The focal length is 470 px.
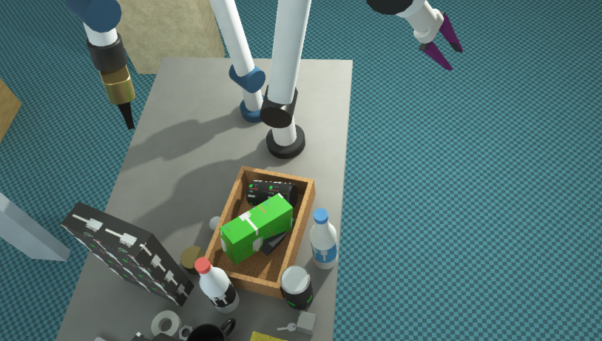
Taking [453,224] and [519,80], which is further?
[519,80]

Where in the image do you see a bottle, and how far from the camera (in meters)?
[323, 240], 1.031 meters

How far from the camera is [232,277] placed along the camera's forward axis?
1.086m

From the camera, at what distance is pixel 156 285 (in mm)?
1042

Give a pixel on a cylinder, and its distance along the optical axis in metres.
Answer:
(191, 257), 1.158 metres

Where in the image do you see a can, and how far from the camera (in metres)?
[269,191], 1.183 metres

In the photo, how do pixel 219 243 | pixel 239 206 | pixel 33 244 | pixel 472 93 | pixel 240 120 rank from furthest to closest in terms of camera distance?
pixel 472 93
pixel 33 244
pixel 240 120
pixel 239 206
pixel 219 243

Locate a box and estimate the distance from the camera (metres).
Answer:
(129, 252), 0.893 metres

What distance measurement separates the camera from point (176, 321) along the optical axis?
109.7 centimetres

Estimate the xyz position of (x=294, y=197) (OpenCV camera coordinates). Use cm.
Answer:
(-1.6, 6.8, 119.8)

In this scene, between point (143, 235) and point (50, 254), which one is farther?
point (50, 254)

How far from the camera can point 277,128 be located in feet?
4.157

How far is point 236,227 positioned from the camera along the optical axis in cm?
107.3

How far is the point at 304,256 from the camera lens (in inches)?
46.44

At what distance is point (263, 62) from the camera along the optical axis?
5.169 ft

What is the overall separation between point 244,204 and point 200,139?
0.913 feet

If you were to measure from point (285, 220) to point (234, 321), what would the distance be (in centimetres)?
25.9

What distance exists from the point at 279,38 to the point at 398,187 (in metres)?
1.496

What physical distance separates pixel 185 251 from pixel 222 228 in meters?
0.162

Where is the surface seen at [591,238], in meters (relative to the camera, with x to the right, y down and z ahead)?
(1.316, 0.309, 2.121)

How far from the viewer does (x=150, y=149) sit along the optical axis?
4.629 feet
